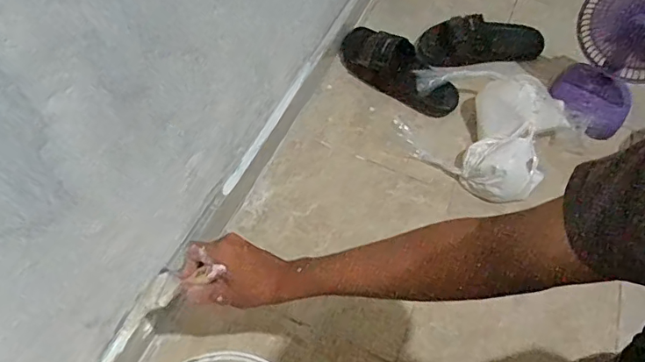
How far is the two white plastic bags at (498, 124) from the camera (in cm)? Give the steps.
Edge pixels: (415, 72), (576, 132)
Real span: about 31.2 cm
Span in pixels = sqrt((576 - 415)^2 + (132 - 72)^2) = 172 px
Focal length: about 500 px
Distance = focal length * real span / span in pixels = 500 * 31.2 / 172 = 90.7 cm
